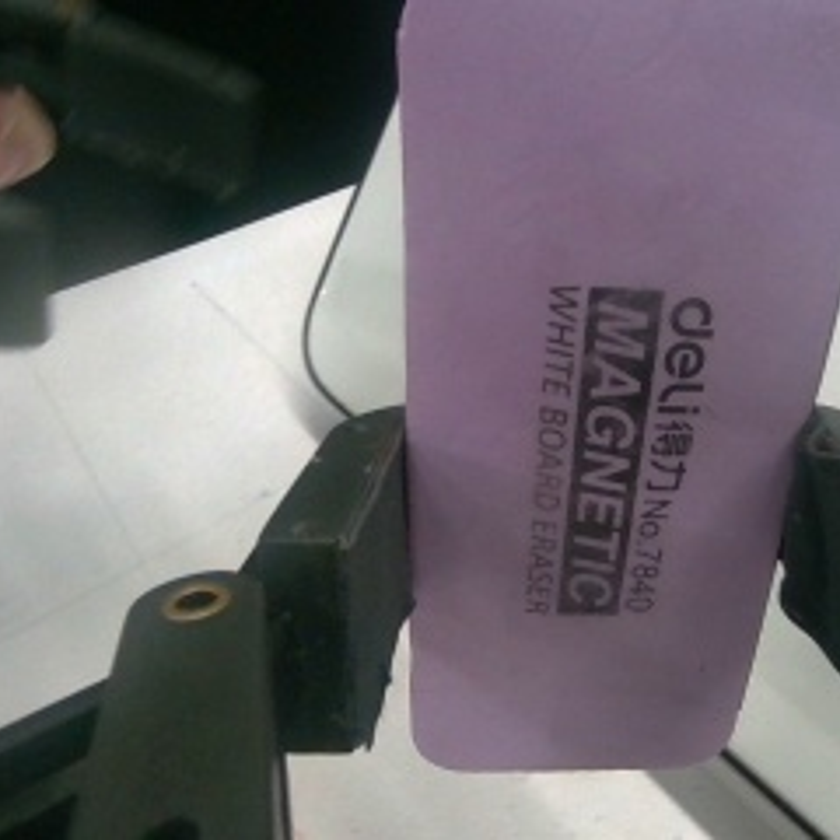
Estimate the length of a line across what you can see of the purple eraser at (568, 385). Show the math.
Real size ≈ 4.7 cm
Edge pixels: (411, 385), (817, 385)
Size in the image = 817 − 411 = 406 px
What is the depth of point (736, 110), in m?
0.074
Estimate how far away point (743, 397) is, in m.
0.088
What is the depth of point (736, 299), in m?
0.083
